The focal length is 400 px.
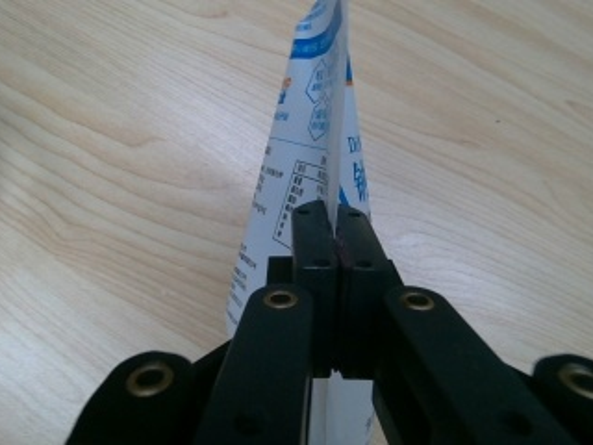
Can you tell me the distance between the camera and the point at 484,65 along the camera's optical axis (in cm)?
26.2

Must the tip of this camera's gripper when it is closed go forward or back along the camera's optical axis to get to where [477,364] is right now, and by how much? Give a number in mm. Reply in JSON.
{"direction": "back", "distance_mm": 55}

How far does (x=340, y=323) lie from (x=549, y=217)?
20.6 cm

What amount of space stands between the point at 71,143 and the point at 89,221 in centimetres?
4.8

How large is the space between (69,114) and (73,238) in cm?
7.5

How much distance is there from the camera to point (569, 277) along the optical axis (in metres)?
0.225

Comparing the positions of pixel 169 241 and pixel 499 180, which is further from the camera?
pixel 499 180

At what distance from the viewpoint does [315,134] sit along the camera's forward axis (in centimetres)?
13.1

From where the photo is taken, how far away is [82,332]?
0.645 feet

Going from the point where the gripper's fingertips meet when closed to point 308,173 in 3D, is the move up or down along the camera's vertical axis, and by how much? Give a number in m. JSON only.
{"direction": "up", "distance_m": 0.023}

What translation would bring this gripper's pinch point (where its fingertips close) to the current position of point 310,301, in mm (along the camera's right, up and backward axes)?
(-5, -8, 39)

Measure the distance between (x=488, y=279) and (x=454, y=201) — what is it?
47 mm

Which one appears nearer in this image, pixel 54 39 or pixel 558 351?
pixel 558 351

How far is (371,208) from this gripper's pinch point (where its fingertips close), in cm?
12.1

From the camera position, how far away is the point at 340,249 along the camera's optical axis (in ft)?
0.293

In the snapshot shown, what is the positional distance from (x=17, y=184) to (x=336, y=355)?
0.694 ft

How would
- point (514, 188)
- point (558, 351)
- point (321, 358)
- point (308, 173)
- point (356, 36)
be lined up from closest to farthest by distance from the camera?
1. point (321, 358)
2. point (308, 173)
3. point (558, 351)
4. point (514, 188)
5. point (356, 36)

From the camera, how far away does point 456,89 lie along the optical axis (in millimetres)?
255

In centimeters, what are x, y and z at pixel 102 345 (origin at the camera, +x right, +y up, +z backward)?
(-9.5, -6.0, -19.5)

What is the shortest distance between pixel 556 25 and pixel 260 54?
20.6cm

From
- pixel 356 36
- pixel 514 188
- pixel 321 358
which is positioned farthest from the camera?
pixel 356 36

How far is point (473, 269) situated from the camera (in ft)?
0.729

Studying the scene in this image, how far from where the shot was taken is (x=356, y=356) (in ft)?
0.268

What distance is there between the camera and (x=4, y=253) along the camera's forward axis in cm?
20.4

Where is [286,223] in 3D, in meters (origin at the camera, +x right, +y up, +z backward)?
(-0.004, 0.000, -0.137)

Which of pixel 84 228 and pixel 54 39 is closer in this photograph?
pixel 84 228

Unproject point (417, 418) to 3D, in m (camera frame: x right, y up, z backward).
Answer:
(0.019, -0.030, -0.063)
